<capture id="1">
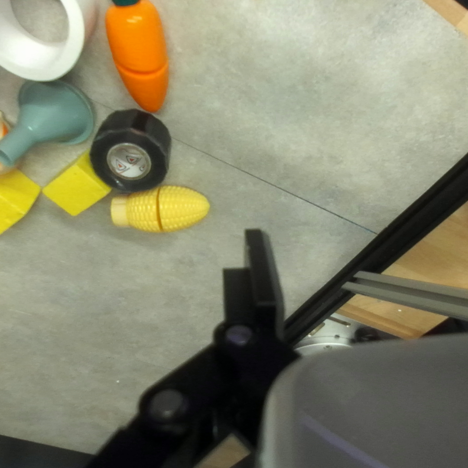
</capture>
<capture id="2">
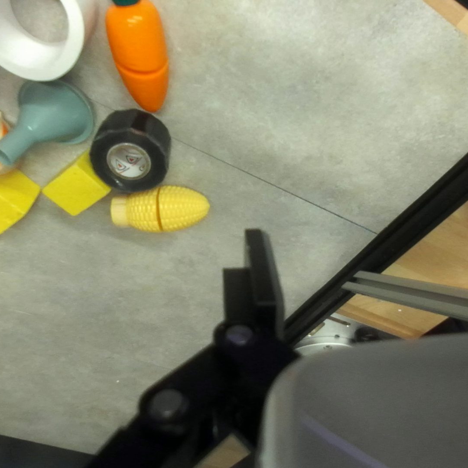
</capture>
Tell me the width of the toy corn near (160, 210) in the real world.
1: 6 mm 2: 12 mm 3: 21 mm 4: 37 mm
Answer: 4
